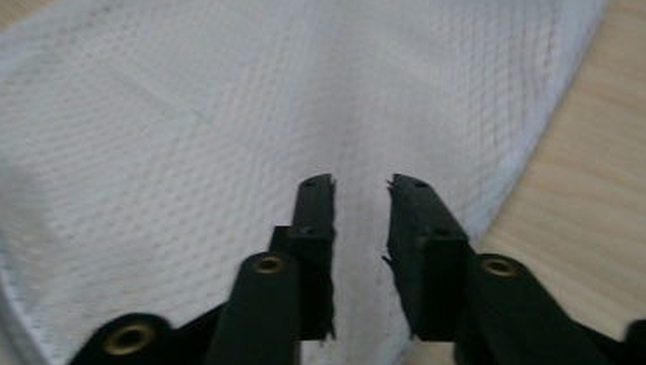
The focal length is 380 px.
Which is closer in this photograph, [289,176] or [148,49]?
[289,176]

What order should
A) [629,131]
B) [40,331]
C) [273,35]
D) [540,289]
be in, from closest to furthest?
[540,289] → [40,331] → [629,131] → [273,35]

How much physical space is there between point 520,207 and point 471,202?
2.0 cm

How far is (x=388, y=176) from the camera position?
16.5 cm

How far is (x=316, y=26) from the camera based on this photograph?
21.8 cm

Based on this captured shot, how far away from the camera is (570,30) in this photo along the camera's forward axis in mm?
194

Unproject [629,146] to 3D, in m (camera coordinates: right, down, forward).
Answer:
(0.137, -0.016, 0.166)

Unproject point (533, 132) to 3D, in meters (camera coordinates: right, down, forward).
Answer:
(0.096, -0.022, 0.169)

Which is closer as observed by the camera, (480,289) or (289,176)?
(480,289)

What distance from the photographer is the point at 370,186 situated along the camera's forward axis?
0.162 m

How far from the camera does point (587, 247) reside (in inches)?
5.74

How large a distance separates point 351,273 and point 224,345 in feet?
0.309

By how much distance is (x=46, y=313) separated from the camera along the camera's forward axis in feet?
0.484

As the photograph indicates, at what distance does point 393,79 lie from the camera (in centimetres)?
19.3

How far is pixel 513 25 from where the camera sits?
20.5 cm

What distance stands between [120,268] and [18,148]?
0.097 meters

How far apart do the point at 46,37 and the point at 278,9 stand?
148 millimetres

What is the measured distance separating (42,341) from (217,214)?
7.3cm

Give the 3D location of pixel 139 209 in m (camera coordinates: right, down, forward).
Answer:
(-0.082, 0.012, 0.168)

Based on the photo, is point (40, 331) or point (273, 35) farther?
point (273, 35)

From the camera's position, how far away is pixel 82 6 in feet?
0.813

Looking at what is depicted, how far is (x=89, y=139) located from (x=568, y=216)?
225 millimetres

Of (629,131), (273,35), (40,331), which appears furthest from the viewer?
(273,35)
